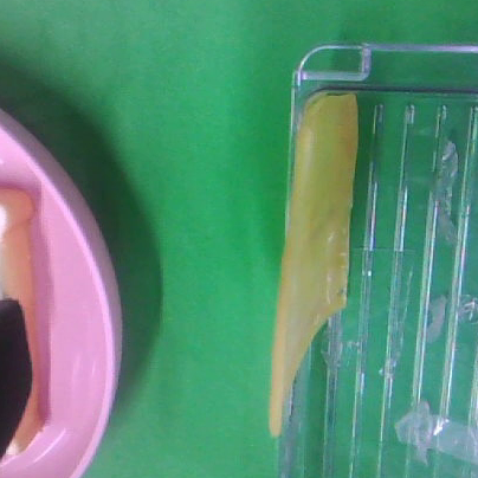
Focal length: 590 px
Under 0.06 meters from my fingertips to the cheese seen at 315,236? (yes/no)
No.
